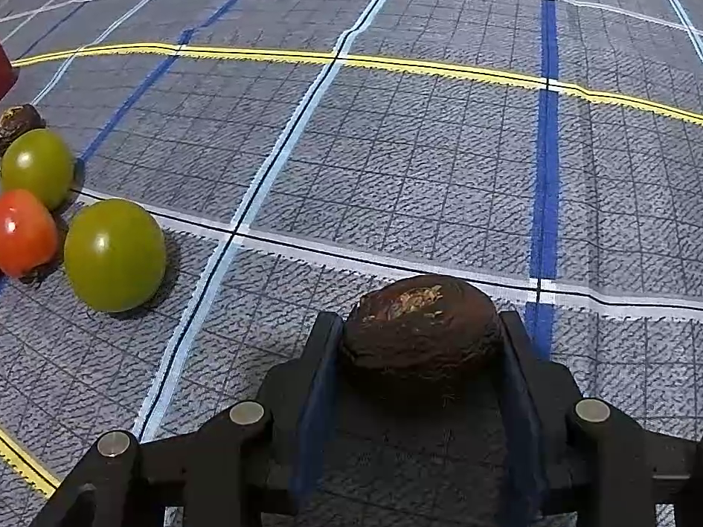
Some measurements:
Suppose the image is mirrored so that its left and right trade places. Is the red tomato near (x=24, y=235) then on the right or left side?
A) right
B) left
A
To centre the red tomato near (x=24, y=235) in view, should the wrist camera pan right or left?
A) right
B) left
B
